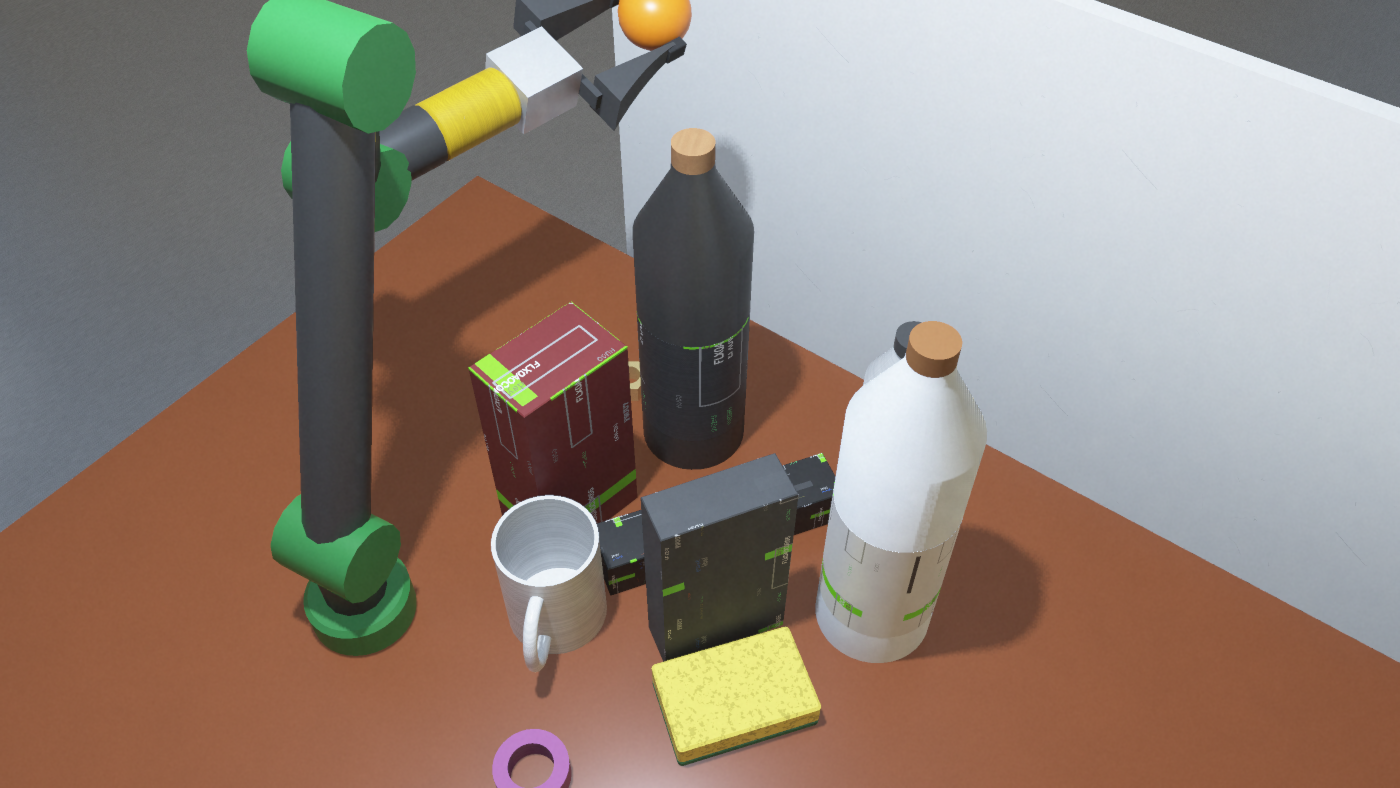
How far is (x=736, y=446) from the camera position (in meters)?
0.99

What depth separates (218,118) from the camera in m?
2.35

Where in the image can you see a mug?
(550, 555)

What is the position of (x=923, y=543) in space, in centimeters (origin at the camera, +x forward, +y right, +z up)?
(74.7, 14.4, -9.6)

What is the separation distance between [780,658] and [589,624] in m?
0.14

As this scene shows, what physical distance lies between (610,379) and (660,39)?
298 mm

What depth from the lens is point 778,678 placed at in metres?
0.83

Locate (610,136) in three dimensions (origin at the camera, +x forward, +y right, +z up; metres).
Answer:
(2.312, -0.178, 0.513)

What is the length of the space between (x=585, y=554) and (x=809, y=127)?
0.58 meters

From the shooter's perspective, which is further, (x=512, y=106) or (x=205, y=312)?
(x=205, y=312)

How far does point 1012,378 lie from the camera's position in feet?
4.25

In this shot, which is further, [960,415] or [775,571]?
[775,571]

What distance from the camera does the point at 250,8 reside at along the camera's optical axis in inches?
102.44

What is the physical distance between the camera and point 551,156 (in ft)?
7.45

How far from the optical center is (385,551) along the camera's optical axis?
825 millimetres

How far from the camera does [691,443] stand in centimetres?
95.9

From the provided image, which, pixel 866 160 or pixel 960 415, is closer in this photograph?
pixel 960 415

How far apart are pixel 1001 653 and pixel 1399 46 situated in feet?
7.53
